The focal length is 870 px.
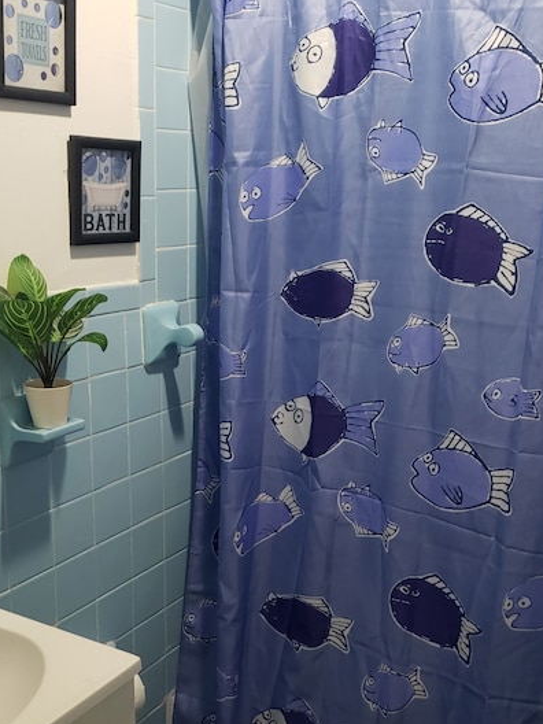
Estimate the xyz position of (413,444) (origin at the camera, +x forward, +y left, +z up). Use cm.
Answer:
(167, -27, -16)

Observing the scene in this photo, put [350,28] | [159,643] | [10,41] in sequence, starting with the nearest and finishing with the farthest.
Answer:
[10,41], [350,28], [159,643]

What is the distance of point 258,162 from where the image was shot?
1.72m

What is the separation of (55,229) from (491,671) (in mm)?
1138

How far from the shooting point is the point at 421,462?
5.46ft

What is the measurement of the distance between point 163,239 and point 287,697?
103cm

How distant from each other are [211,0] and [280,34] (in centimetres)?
15

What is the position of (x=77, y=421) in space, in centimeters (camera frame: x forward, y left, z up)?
(146, 33, -10)

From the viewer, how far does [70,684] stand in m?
1.10

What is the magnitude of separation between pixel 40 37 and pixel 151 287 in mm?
520

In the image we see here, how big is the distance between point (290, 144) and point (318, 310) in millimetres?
322

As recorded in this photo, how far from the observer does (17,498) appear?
148cm

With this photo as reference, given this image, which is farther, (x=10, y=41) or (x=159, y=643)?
(x=159, y=643)

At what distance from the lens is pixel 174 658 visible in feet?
6.56

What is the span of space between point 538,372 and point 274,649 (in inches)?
32.6

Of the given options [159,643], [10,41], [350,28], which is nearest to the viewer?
[10,41]

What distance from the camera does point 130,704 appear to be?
1205 mm

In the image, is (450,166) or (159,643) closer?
(450,166)

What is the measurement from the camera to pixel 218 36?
67.1 inches

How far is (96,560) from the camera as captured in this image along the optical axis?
5.55ft

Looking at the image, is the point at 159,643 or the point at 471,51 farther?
the point at 159,643

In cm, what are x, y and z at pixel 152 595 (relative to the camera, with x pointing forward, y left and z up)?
(188, 26, -52)

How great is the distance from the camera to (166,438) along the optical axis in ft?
6.10
